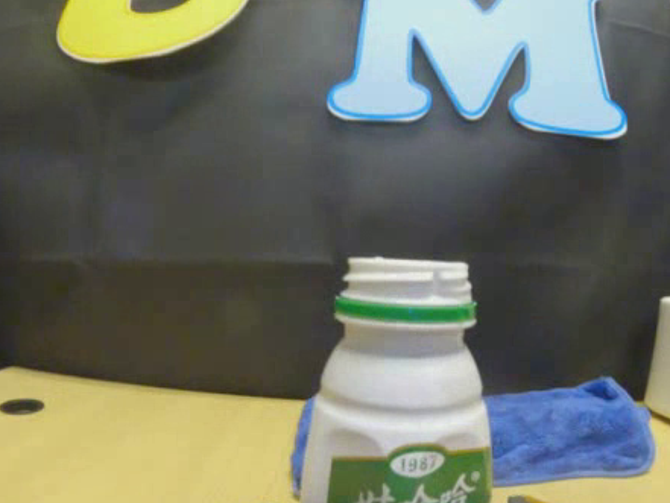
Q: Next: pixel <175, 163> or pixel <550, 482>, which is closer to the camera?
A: Going with pixel <550, 482>.
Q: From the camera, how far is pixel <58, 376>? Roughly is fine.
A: Its depth is about 0.62 m.
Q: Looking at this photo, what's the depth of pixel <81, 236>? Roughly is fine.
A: That's 0.59 m.
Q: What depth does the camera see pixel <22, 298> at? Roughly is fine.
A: Estimated at 0.60 m.
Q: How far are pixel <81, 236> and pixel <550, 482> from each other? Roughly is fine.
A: Close to 0.63 m.
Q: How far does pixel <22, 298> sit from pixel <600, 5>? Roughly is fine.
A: Straight line: 0.95 m.
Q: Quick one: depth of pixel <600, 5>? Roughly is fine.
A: Somewhere near 0.54 m.
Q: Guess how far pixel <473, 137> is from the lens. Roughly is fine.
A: Around 0.55 m.
